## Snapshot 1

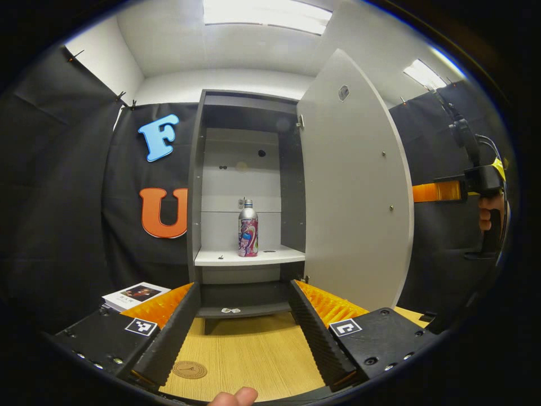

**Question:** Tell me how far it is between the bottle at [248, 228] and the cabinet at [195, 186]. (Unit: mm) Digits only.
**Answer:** 205

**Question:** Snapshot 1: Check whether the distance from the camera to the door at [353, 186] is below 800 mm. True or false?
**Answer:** true

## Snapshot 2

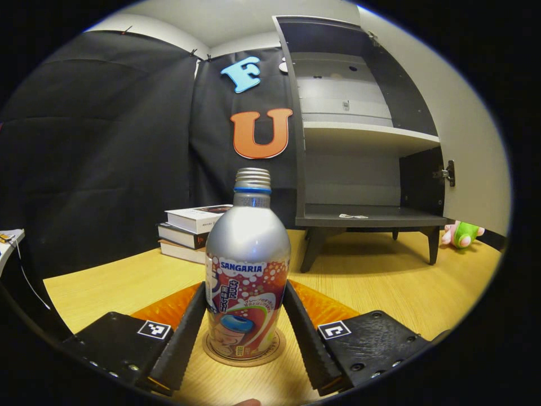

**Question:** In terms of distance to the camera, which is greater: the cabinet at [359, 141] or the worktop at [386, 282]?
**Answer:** cabinet

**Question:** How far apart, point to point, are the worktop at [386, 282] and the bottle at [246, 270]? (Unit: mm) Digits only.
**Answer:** 333

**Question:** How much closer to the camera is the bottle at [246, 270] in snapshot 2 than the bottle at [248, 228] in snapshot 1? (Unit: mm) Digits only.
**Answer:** 417

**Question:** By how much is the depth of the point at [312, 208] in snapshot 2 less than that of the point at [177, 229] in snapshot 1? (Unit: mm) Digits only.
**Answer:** 336

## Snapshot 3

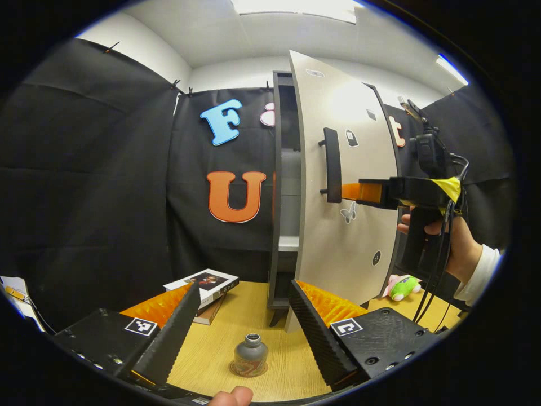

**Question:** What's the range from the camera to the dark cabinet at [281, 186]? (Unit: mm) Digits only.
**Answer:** 455

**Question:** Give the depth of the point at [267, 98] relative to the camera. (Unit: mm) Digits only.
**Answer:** 941

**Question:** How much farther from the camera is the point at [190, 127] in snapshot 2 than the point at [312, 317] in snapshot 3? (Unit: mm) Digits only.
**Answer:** 708

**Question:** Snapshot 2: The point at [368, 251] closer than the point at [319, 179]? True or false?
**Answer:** true

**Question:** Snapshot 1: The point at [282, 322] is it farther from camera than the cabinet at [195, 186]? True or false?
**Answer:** true

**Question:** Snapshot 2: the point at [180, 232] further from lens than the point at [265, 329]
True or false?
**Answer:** true

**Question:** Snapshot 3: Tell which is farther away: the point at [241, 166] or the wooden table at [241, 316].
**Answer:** point at [241, 166]

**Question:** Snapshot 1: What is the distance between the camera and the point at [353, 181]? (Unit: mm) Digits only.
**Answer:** 348

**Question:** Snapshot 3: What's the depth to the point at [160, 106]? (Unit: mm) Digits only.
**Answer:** 748

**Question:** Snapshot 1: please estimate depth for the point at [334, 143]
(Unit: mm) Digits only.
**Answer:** 400

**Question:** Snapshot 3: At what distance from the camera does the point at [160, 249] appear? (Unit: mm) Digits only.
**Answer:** 768

